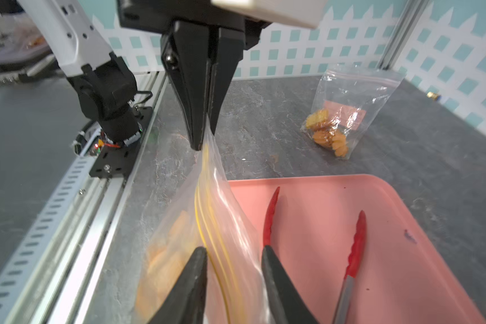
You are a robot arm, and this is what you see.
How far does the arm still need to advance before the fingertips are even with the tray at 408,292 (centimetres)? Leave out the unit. 6.7
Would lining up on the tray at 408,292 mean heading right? yes
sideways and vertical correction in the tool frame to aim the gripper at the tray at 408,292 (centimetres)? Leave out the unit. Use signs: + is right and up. 19.8, -14.1
